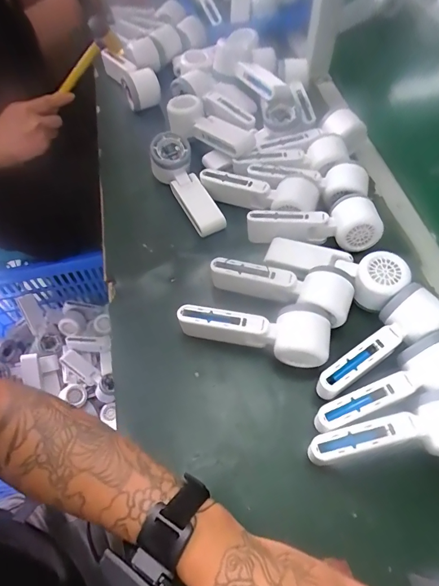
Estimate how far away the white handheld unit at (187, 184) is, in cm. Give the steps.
Endpoints: (159, 133), (208, 236)
True size ~ 16.1 cm
Size in the image = sqrt((208 - 159)**2 + (236 - 133)**2) = 114 px
Focal length ~ 380 px
Depth = focal length * true size / size in the image = 380 * 16.1 / 114 = 53.7 cm
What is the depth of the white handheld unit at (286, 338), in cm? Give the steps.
Endpoints: (183, 332), (330, 338)
True size ~ 16.4 cm
Size in the image = sqrt((330 - 183)**2 + (338 - 332)**2) = 147 px
Depth = focal length * true size / size in the image = 380 * 16.4 / 147 = 42.4 cm
